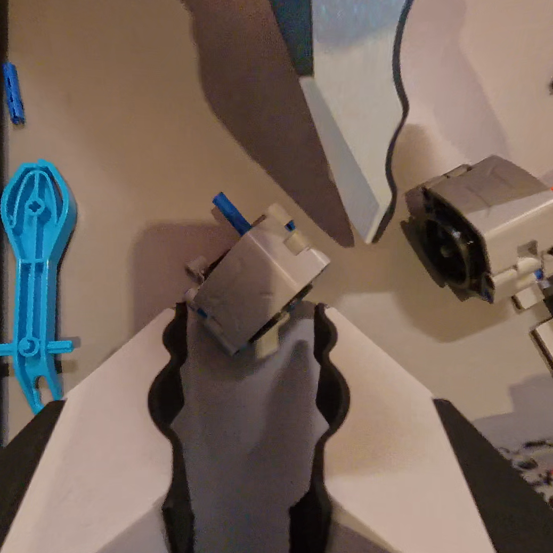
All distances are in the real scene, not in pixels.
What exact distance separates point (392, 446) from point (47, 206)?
155 mm

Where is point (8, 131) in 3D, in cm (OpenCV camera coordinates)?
(-11.1, -5.7, 18.3)

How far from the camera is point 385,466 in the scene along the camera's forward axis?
7.3cm

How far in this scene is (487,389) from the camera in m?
0.170

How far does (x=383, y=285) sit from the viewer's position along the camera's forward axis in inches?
6.99

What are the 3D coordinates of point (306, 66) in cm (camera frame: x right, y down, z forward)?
(0.6, -4.4, 10.5)

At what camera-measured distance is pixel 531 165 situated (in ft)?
0.636

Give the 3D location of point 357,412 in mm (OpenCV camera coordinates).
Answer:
(17, 29, 87)

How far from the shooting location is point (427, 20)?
207 millimetres

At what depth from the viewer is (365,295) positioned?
17.6 cm

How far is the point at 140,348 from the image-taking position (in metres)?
0.104

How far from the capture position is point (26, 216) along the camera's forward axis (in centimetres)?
17.0

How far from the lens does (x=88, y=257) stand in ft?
0.565
